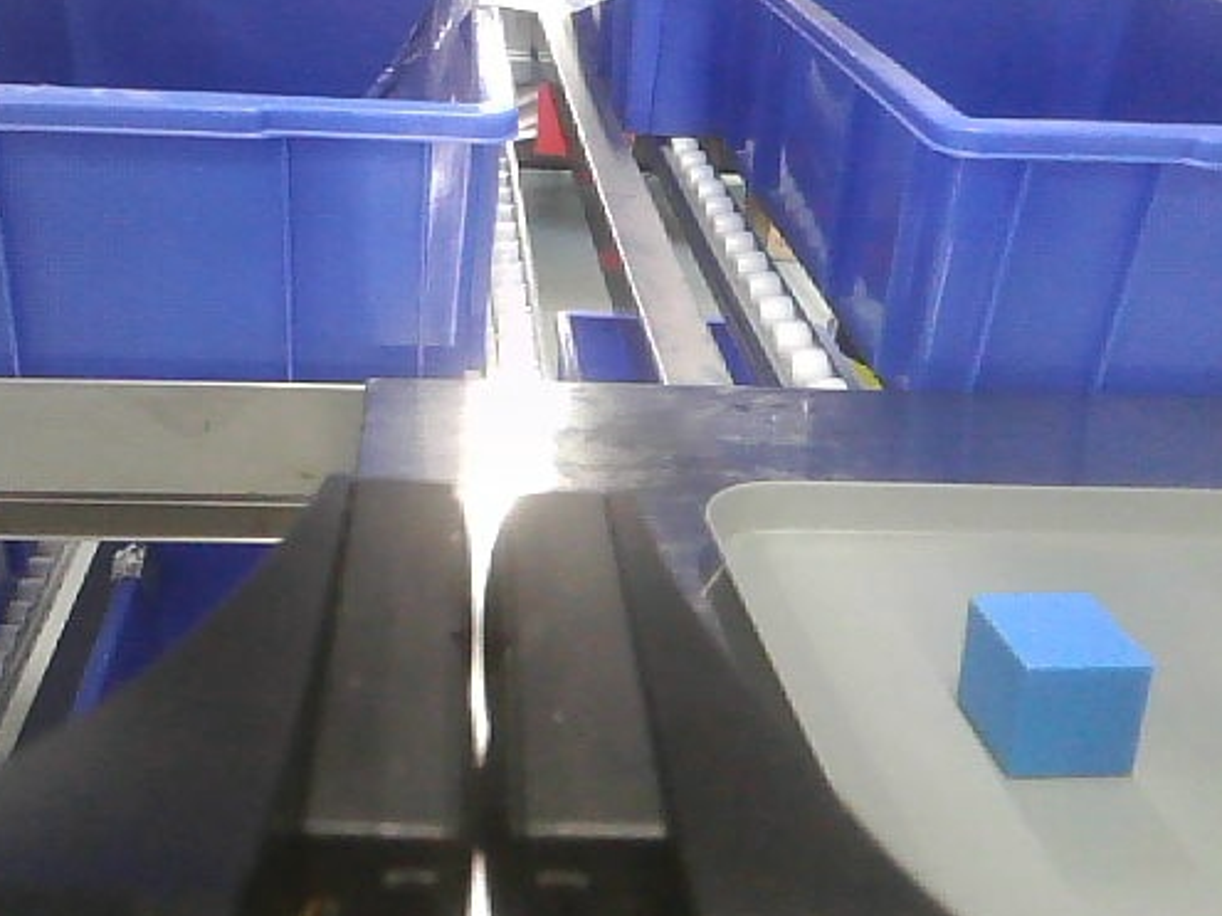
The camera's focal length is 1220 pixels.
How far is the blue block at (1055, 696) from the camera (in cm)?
32.4
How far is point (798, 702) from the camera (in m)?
0.357
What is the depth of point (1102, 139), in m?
0.558
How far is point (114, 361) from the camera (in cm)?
60.7
